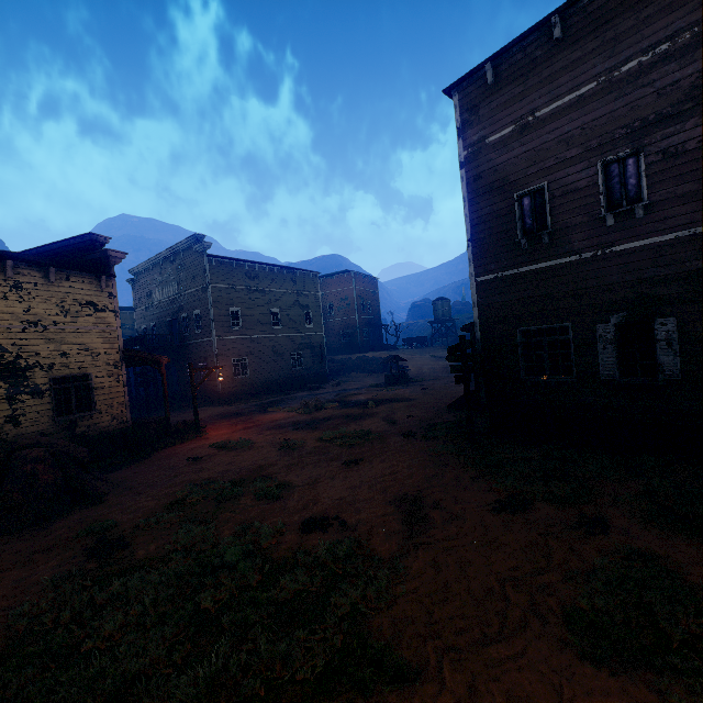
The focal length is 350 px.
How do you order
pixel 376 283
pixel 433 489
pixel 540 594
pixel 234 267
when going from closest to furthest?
pixel 540 594 < pixel 433 489 < pixel 234 267 < pixel 376 283

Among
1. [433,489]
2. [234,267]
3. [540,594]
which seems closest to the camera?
[540,594]

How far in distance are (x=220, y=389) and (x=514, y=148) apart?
23462 millimetres

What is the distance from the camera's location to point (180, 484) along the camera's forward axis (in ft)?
32.4

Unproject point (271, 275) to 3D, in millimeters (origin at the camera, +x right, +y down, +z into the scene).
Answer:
(-7006, -6716, 30922)

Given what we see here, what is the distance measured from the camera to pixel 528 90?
9.57m

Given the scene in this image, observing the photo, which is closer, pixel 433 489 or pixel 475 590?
pixel 475 590

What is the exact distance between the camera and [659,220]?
7805 millimetres

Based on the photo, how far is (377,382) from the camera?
3089 centimetres

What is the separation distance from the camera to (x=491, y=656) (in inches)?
141

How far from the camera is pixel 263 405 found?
911 inches

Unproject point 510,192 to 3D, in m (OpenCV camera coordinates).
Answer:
(4.59, -4.59, 10.16)

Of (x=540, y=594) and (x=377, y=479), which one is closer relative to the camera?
(x=540, y=594)

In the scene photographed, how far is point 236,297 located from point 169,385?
10521 mm

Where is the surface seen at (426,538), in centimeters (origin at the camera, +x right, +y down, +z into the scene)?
(124, 308, 578)

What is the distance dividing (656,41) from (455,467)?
1046 cm

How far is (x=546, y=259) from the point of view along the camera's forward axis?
9.59 m

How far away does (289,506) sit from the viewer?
25.4 ft

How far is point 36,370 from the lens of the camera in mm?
11484

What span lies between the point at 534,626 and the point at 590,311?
7.64 metres

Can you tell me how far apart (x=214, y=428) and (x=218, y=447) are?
4.06 metres

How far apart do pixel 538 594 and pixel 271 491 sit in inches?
236

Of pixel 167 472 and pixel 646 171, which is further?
pixel 167 472
